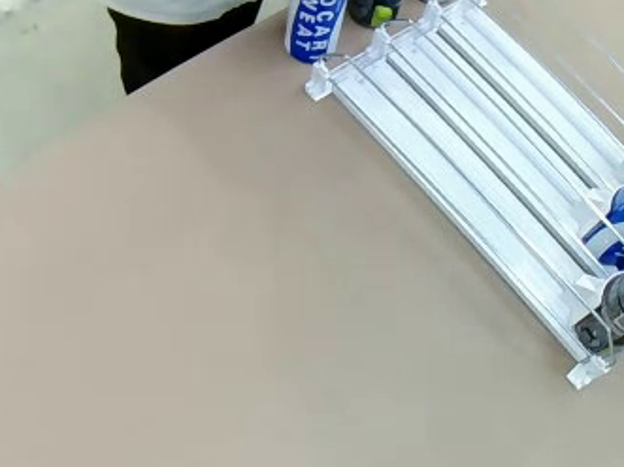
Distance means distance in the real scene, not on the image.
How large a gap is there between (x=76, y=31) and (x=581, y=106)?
4.815 feet

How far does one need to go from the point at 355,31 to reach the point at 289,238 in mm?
246

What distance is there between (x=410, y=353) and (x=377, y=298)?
0.05m

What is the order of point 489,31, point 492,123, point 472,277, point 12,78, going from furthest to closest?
point 12,78
point 489,31
point 492,123
point 472,277

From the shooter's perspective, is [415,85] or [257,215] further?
[415,85]

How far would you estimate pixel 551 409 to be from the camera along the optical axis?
550mm

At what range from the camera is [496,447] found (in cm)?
53.1

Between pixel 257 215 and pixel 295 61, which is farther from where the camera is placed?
pixel 295 61

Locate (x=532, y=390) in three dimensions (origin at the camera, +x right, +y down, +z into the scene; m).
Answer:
(0.189, 0.134, 0.555)

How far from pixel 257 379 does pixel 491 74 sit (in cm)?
39.3

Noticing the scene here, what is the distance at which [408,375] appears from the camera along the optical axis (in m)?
0.55

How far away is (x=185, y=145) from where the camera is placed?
614mm

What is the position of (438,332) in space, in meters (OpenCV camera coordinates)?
(0.107, 0.083, 0.568)

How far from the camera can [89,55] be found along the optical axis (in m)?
1.71

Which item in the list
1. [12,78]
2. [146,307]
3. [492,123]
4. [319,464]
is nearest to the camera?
[319,464]

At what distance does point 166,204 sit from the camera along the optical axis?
589mm

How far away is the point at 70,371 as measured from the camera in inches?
20.55

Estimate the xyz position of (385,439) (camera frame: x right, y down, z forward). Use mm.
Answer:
(57, 164, 525)

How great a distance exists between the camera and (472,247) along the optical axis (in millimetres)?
603

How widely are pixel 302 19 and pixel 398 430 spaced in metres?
0.38

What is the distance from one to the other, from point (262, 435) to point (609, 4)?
65.8cm

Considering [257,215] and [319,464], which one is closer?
[319,464]

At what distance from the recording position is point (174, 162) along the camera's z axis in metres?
0.61
